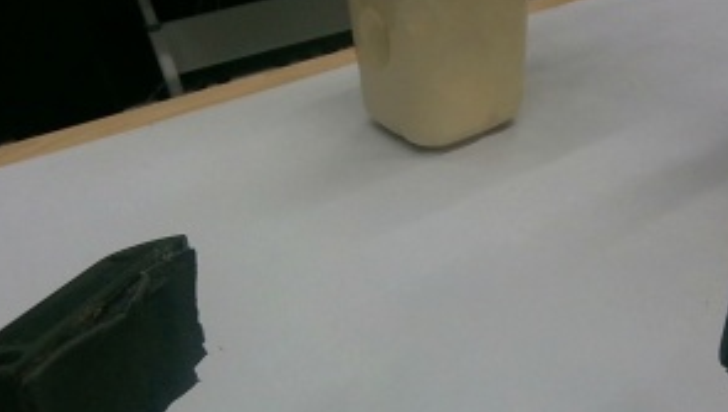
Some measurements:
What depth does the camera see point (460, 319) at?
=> Roughly 20.7cm.
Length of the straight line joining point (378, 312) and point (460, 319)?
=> Roughly 3.3cm.
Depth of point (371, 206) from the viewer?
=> Roughly 28.2cm.
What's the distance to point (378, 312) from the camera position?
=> Roughly 21.6cm.
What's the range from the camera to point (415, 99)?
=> Roughly 30.0cm.
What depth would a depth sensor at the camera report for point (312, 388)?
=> Roughly 18.9cm.
